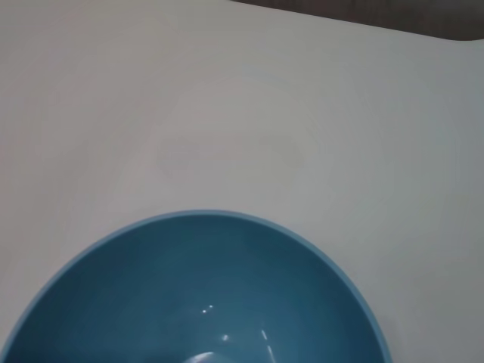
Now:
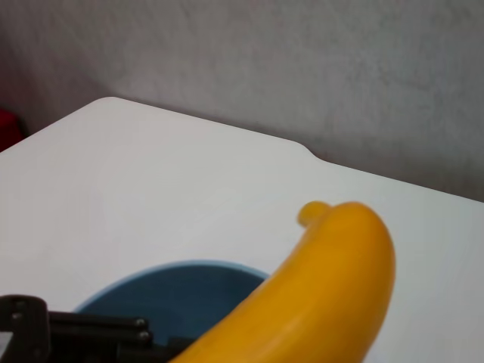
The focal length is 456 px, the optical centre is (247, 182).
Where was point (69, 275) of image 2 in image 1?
out of view
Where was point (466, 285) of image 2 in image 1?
[277, 97]
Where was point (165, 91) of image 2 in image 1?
out of view
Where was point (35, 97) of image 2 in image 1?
out of view
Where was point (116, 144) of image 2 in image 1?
out of view
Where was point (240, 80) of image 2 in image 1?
out of view
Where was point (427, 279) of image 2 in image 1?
[240, 95]
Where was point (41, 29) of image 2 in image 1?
out of view
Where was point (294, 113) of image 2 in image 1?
out of view
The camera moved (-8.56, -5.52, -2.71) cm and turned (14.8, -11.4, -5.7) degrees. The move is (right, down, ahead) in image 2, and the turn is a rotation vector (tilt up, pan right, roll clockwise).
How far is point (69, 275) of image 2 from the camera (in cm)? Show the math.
Same point in image 1: out of view, so can't triangulate
Estimated depth ~ 47.1 cm
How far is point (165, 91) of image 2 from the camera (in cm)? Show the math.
Same point in image 1: out of view, so can't triangulate
Estimated depth ~ 76.0 cm
